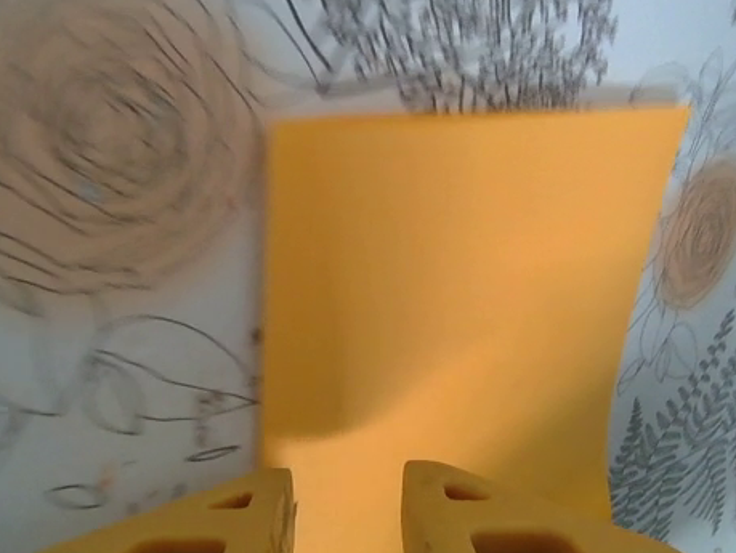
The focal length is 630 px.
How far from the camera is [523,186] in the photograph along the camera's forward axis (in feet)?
0.363

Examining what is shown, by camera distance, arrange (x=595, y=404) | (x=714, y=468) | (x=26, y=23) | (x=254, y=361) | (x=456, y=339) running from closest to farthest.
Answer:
(x=26, y=23)
(x=254, y=361)
(x=456, y=339)
(x=595, y=404)
(x=714, y=468)

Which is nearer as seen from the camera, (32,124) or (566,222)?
(32,124)

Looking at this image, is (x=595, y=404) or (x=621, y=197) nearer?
(x=621, y=197)

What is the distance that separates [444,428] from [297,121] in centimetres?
6.7

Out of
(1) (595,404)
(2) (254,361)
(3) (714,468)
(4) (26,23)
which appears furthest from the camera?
(3) (714,468)

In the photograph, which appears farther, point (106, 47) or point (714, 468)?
point (714, 468)

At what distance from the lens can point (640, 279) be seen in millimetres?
149

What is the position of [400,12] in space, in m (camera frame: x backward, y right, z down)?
(-0.087, 0.004, -0.037)

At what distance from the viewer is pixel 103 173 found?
70 millimetres

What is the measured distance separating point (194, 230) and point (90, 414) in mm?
27

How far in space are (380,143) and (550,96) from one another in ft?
0.126

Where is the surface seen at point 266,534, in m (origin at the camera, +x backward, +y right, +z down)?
(-0.070, -0.011, 0.029)

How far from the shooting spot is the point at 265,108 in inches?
3.13

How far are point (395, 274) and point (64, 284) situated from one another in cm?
4.9

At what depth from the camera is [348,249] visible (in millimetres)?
93

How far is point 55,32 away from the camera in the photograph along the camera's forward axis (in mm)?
63

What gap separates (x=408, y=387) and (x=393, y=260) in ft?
0.083

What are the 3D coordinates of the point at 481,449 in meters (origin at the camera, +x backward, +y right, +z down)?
(-0.132, 0.023, 0.036)

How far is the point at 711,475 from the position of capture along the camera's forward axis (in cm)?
22.0

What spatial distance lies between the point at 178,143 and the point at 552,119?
0.218 ft

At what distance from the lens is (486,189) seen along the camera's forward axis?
0.105 metres

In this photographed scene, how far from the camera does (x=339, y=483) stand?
0.110 metres
